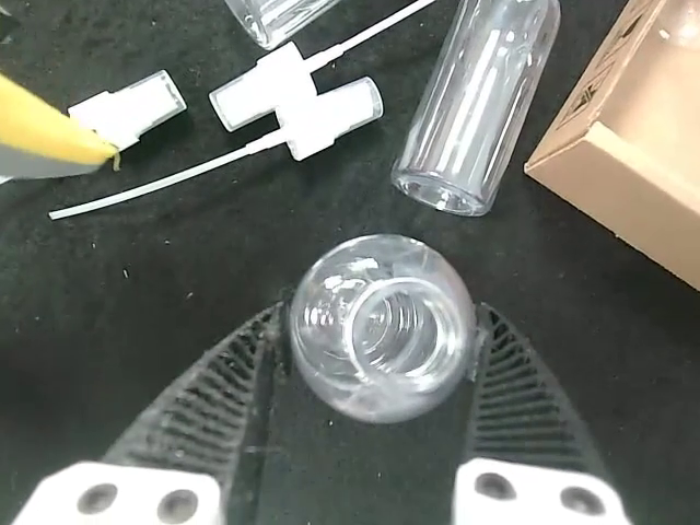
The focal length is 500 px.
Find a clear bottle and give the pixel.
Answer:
(383, 356)

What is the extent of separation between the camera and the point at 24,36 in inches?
8.49

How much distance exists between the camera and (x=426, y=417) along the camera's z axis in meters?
0.21

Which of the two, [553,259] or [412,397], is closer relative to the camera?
[412,397]

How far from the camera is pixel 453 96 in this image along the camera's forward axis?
0.677 feet

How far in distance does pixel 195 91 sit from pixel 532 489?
7.90 inches

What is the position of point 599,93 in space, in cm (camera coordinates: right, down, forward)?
(9.1, -5.9, 17.8)

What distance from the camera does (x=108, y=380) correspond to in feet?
0.68

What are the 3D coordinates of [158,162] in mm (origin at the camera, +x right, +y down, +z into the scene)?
(-80, -41, 214)

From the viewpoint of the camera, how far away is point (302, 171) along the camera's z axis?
0.709 feet

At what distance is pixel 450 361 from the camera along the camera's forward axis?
0.384ft

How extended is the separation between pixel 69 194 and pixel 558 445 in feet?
0.68

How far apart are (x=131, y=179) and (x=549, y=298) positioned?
189 millimetres

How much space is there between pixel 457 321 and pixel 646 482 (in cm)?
16.4

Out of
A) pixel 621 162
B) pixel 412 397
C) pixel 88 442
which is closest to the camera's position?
pixel 412 397

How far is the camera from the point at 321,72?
219mm

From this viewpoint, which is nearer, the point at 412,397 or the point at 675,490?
the point at 412,397

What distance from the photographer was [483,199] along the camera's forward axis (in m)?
0.20
